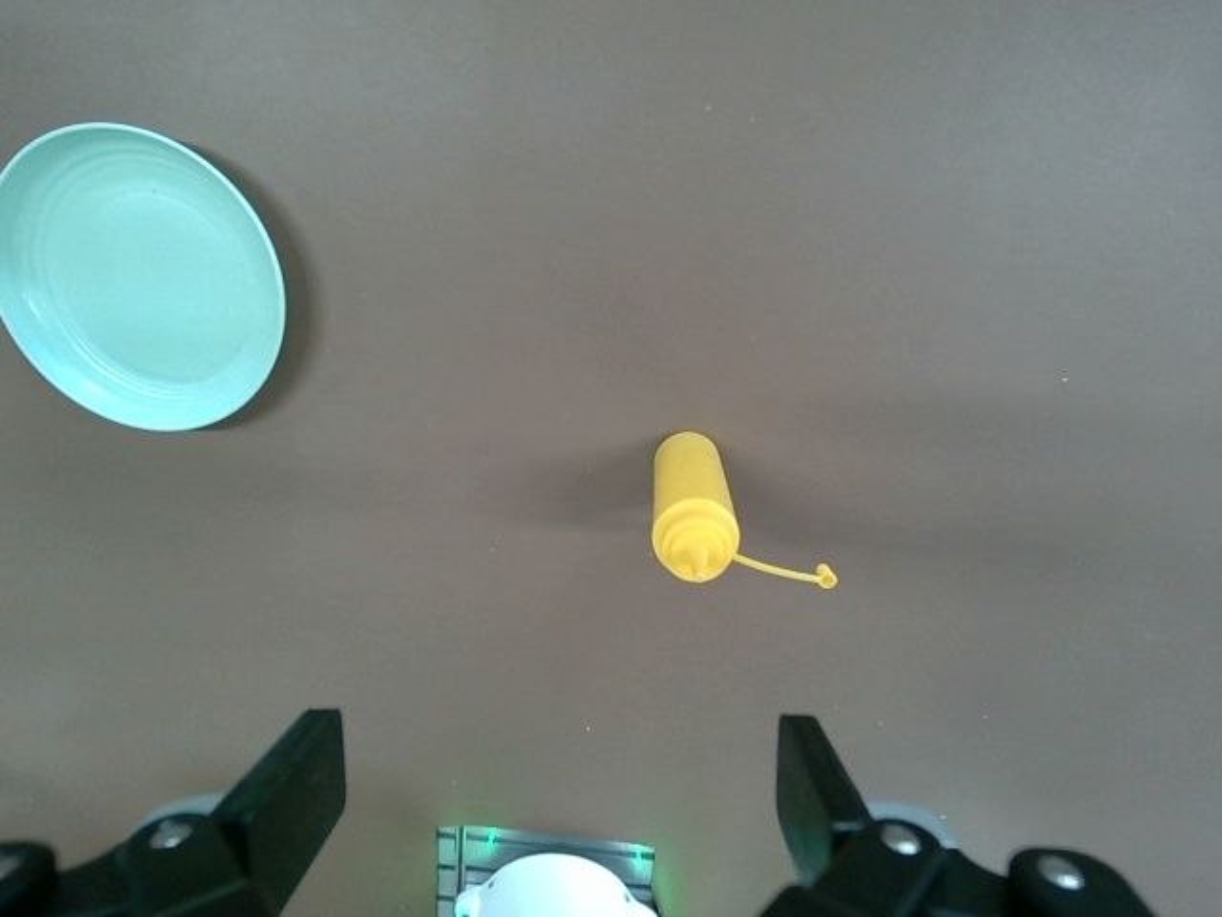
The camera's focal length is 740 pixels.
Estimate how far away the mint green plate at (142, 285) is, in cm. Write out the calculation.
Actual size ≈ 19.9 cm
Opposite edges: (142, 128), (142, 426)
Size in pixels = 426 - 128 = 298 px
Depth = focal length * actual size / size in pixels = 740 * 19.9 / 298 = 49.4 cm
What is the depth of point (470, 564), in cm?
57.3
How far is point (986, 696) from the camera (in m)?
0.59
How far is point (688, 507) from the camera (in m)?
0.41
